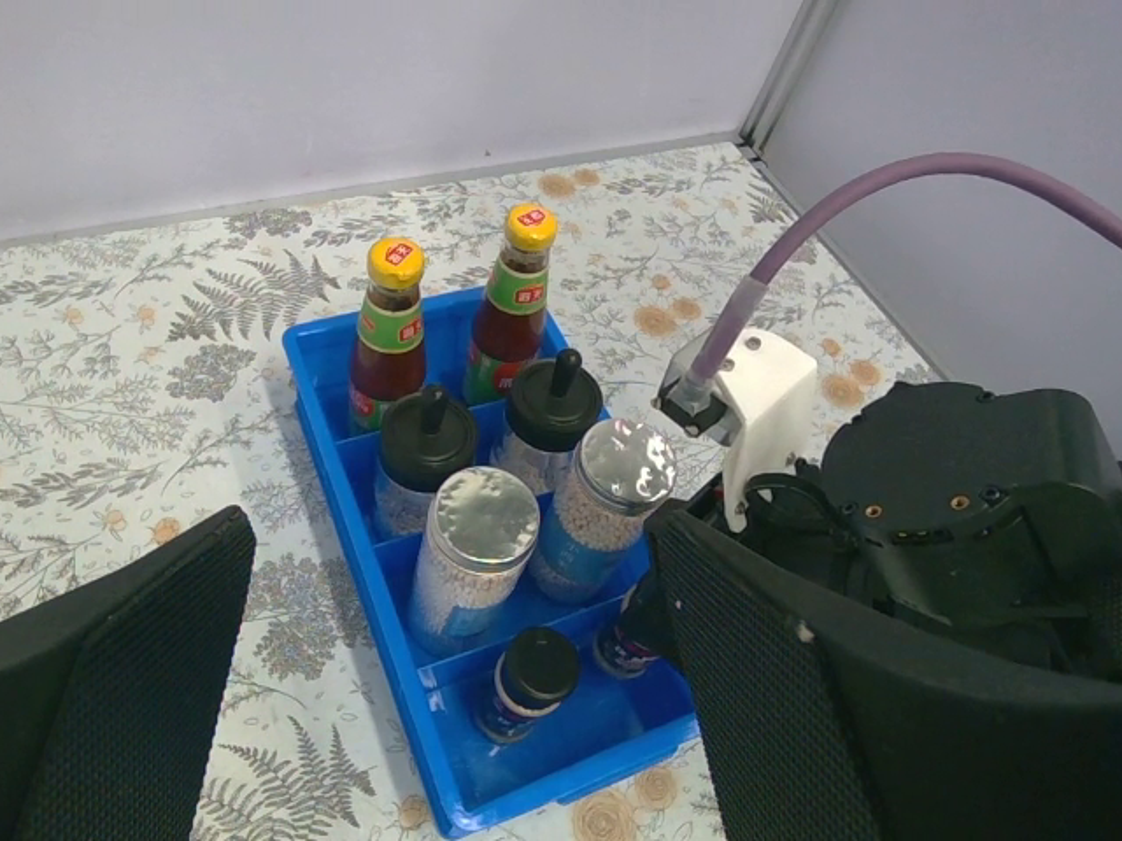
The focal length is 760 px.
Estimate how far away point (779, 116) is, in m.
0.91
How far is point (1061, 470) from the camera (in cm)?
19.1
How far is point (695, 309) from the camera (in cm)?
72.7
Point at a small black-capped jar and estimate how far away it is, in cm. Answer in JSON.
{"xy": [426, 433], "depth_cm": 45.8}
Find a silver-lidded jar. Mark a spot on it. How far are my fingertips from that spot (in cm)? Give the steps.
Where the fingertips would meet: pixel (458, 523), depth ≈ 14.9 cm
Silver-lidded jar: pixel (479, 542), depth ≈ 38.2 cm
Forward = object depth − fingertip depth = 38.2 − 14.9 = 23.3 cm
Right of the fingertips ≈ 0.7 cm
Down from the fingertips ≈ 3.9 cm
Total distance = √(forward² + right² + down²) = √(23.3² + 0.7² + 3.9²) = 23.6 cm
